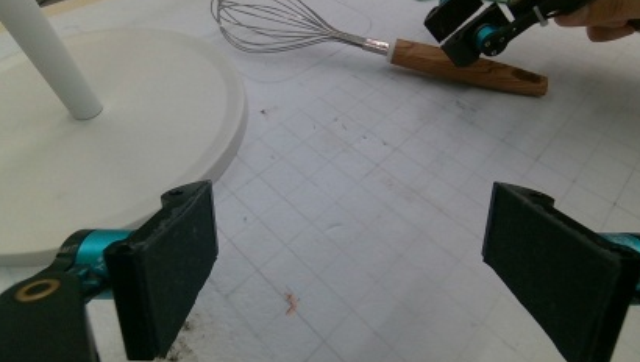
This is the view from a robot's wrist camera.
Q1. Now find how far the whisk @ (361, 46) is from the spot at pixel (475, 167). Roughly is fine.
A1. 14 centimetres

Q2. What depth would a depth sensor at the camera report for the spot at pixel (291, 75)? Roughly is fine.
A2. 27 centimetres

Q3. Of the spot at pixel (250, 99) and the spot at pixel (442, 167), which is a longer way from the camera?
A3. the spot at pixel (250, 99)

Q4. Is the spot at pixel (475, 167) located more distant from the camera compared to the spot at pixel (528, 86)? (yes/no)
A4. no

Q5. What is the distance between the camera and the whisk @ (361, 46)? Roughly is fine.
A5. 28 centimetres

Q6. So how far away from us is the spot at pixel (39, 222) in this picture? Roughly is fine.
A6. 17 centimetres

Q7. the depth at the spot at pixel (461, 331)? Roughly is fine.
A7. 16 centimetres

